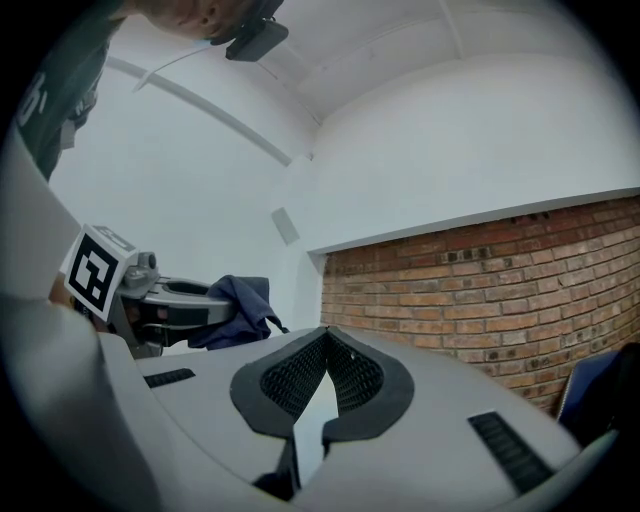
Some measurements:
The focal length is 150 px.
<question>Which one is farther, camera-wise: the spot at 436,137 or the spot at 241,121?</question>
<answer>the spot at 241,121</answer>
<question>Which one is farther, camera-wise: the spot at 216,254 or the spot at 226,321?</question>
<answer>the spot at 216,254</answer>
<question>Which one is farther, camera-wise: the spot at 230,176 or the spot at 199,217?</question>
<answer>the spot at 230,176</answer>
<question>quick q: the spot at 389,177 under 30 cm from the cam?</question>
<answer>no</answer>
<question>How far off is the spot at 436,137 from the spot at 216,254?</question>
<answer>~131.5 cm</answer>
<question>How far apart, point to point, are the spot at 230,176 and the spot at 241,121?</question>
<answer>~45.2 cm</answer>
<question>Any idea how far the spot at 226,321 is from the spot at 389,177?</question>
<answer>~86.2 cm</answer>
